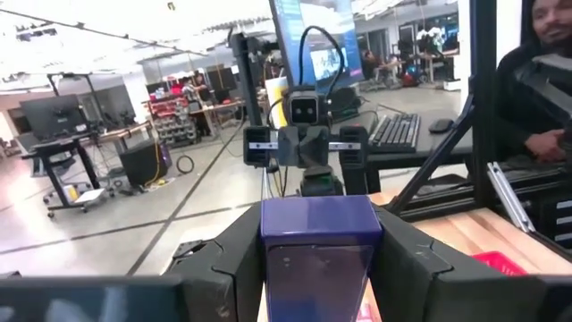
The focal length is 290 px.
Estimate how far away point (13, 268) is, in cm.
255.8
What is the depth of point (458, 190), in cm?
70.5
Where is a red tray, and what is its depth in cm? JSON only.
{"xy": [499, 260], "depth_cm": 43.2}
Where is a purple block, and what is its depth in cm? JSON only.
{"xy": [320, 231], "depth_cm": 7.1}
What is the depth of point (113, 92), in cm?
460.3
